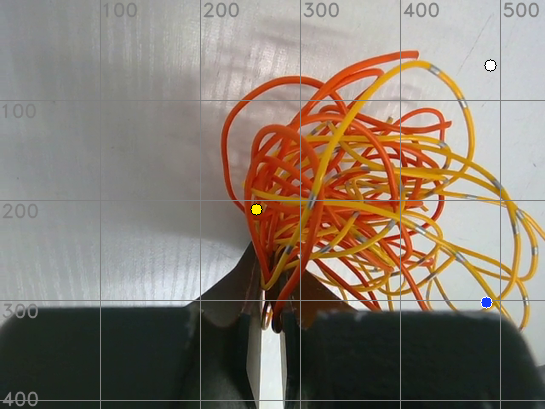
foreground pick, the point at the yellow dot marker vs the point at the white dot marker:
the point at the yellow dot marker
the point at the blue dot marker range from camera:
0.236 m
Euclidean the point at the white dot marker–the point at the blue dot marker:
0.172 m
